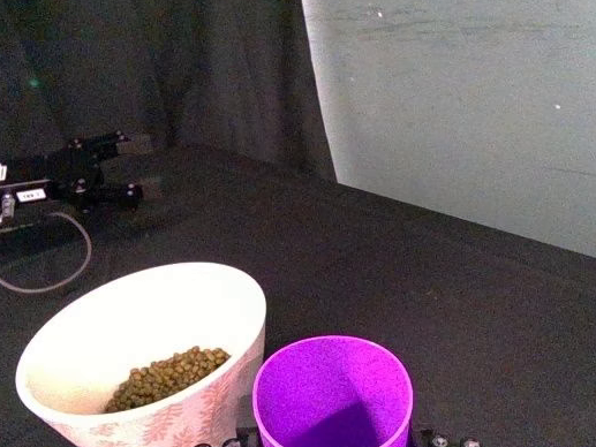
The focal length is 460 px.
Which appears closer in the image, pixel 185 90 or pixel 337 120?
pixel 185 90

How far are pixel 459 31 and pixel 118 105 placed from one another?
23.68 inches

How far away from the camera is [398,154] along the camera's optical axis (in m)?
0.89

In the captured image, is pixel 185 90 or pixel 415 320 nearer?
pixel 415 320

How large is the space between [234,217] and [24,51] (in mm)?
496

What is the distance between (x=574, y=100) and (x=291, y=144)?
1.687ft

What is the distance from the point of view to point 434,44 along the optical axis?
737 mm

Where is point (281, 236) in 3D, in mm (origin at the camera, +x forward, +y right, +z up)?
(489, -17, -14)

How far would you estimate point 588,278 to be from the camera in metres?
0.34

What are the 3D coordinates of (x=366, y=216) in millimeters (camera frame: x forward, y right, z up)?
(498, 74, 8)

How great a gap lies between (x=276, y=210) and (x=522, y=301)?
0.30 meters

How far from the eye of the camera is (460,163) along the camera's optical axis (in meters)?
0.78

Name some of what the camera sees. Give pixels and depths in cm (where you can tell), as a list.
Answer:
- pale bowl (72, 410)
- cup (331, 410): 16.7 cm

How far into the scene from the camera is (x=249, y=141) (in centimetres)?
98.2

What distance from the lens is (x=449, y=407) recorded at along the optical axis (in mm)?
262

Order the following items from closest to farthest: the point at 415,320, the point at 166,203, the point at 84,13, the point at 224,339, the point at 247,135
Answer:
the point at 224,339 < the point at 415,320 < the point at 166,203 < the point at 84,13 < the point at 247,135

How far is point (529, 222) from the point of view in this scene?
0.72 metres

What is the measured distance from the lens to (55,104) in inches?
31.21
